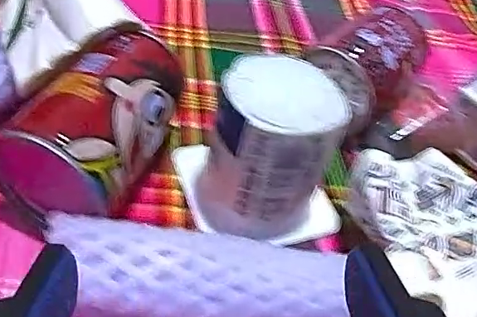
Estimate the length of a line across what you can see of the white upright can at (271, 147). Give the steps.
Actual span ≈ 4.6 cm
Endpoints: (211, 132), (329, 163)
Span in pixels = √((329 − 211)² + (163 − 132)²) = 122 px
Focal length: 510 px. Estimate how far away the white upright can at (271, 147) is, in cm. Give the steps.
Depth = focal length × actual span / span in pixels = 510 × 4.6 / 122 = 19.2 cm
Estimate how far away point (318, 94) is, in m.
0.189
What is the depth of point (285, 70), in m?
0.198
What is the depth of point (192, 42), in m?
0.314
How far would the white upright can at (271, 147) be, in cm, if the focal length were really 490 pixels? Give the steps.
Depth = focal length × actual span / span in pixels = 490 × 4.6 / 122 = 18.5 cm
